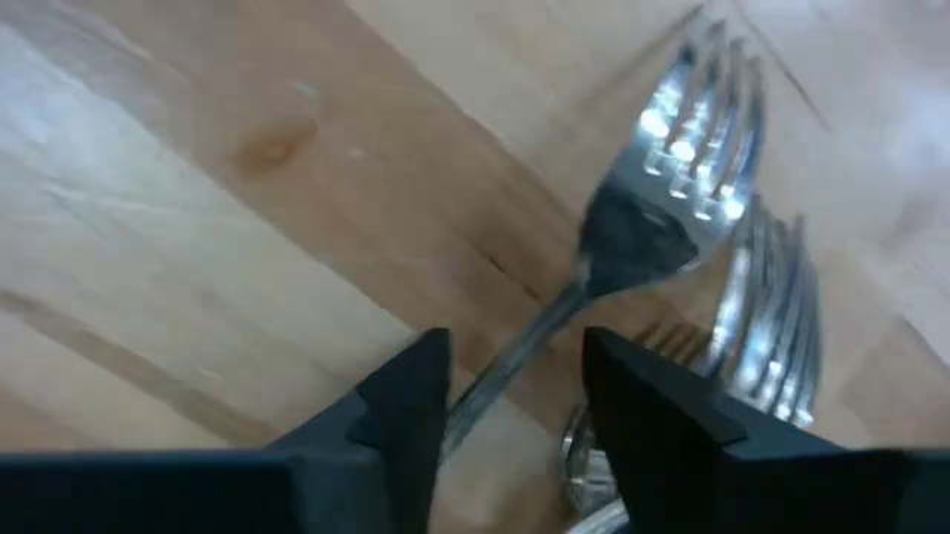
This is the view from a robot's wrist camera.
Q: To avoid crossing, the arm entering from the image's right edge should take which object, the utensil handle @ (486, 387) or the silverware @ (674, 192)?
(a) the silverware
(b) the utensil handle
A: (a) the silverware
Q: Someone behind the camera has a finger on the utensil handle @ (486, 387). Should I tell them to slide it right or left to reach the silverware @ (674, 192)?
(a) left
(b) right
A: (b) right
